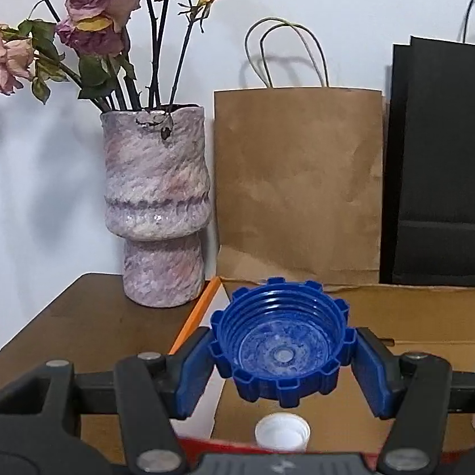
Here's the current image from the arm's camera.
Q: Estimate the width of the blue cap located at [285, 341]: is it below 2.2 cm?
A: No.
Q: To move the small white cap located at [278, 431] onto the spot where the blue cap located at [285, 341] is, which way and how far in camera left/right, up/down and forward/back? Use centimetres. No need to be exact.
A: 0 right, 11 up, 14 back
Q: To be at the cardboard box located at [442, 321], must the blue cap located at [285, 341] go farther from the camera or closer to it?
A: farther
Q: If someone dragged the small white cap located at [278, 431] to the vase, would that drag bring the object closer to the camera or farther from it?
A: farther
